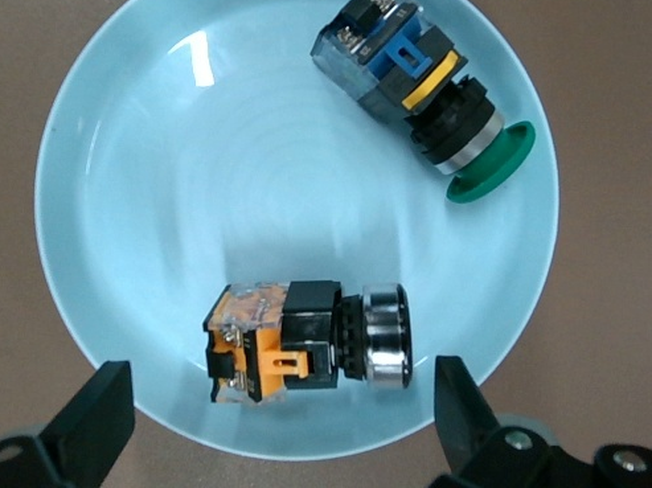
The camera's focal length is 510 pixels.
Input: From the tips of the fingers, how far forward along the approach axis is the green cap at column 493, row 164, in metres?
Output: That'd be 0.015 m.
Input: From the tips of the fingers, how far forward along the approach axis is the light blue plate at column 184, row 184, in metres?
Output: That'd be 0.036 m.
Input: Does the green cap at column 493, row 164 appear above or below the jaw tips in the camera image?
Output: The green cap at column 493, row 164 appears above the jaw tips in the camera image.
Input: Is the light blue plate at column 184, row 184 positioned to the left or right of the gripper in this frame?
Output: I'm going with left.
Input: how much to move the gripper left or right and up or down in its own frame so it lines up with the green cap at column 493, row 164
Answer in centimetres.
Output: The alignment correction needed for the green cap at column 493, row 164 in the gripper frame is 7.0 cm right and 6.5 cm up.
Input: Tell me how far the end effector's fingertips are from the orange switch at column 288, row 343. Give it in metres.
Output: roughly 0.008 m
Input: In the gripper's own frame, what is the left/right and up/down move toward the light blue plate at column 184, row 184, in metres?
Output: In the gripper frame, pointing the fingers straight at the light blue plate at column 184, row 184 calls for a shift of 0.041 m left and 0.056 m up.
